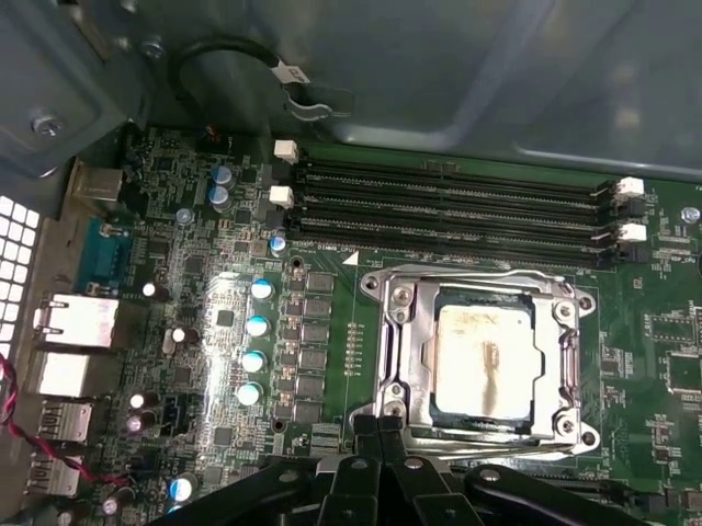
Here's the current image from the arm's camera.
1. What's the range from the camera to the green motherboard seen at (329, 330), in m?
~0.18 m
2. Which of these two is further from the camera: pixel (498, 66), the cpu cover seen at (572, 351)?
the cpu cover seen at (572, 351)
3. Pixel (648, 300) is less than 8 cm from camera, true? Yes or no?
no
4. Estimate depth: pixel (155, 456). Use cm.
~17 cm
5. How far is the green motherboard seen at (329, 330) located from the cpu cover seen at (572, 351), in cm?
~10 cm
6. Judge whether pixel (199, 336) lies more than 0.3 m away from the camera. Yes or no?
no
